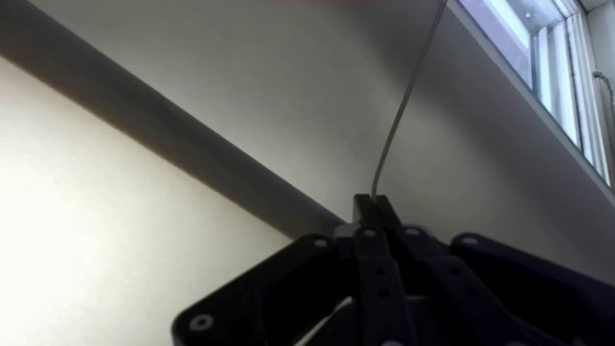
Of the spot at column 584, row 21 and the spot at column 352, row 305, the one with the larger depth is the spot at column 584, row 21.
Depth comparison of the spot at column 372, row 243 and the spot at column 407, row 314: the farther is the spot at column 372, row 243.
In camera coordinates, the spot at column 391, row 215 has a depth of 14 centimeters.
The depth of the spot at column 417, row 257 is 11 centimeters.
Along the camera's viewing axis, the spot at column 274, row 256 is 11 centimeters out.
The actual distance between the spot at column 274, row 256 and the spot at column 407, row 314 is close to 5 centimeters.
